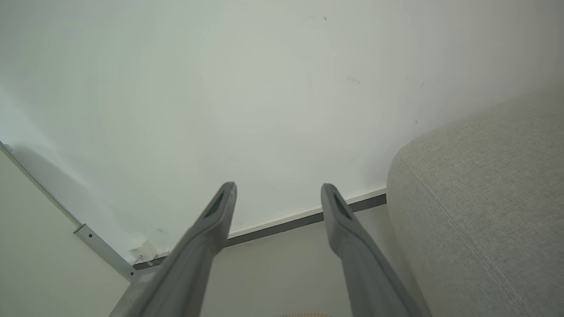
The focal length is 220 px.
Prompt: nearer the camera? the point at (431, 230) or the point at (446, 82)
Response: It's the point at (431, 230).

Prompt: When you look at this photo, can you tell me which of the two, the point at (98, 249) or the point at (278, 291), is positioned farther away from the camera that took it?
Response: I'd go with the point at (98, 249).

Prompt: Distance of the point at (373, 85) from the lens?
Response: Roughly 56.2 cm.

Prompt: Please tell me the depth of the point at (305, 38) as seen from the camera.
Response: Approximately 52.1 cm.

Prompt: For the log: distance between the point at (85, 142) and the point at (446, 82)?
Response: That's roughly 112.3 cm.

